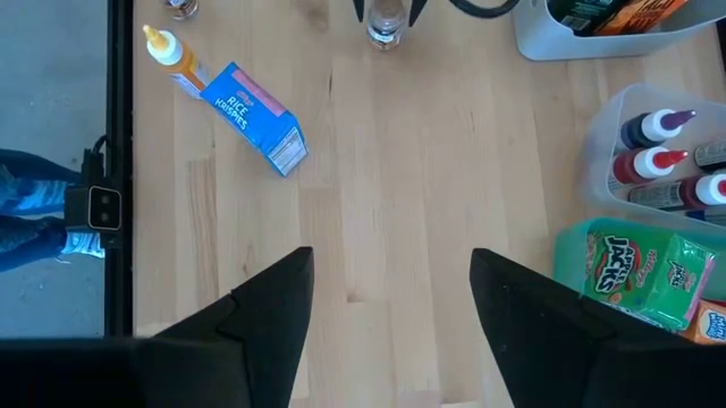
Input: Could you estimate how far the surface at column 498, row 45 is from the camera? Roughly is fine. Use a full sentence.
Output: Seen from the camera, the surface at column 498, row 45 lies at a depth of 44 cm.
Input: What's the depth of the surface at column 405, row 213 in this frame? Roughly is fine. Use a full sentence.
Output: Along the camera's viewing axis, the surface at column 405, row 213 is 42 cm out.
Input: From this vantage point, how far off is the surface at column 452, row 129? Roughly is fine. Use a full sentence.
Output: The surface at column 452, row 129 lies at roughly 43 cm from the camera.
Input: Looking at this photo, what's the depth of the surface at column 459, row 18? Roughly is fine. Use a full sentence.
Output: In this image, the depth of the surface at column 459, row 18 is roughly 45 cm.
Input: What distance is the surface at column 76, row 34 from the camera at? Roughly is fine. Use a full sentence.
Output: The surface at column 76, row 34 has a depth from the camera of 131 cm.
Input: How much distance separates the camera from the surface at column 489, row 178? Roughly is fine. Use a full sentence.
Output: From the look of it, the surface at column 489, row 178 is 43 cm from the camera.
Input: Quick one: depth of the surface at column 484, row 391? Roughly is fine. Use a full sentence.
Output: Looking through the camera, the surface at column 484, row 391 is about 40 cm away.
